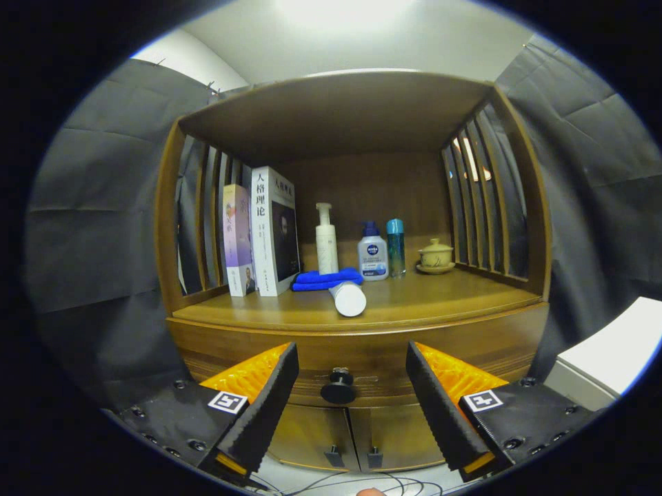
In this picture, how far from the camera is the small white bottle at (374, 253)?
45.6 cm.

Give a pixel on the saucer, and its distance along the optical axis in centimeters.
(435, 269), 44.1 cm

Check whether the camera can see a folded blue cloth.
Yes.

Does this frame include the white tube?
Yes.

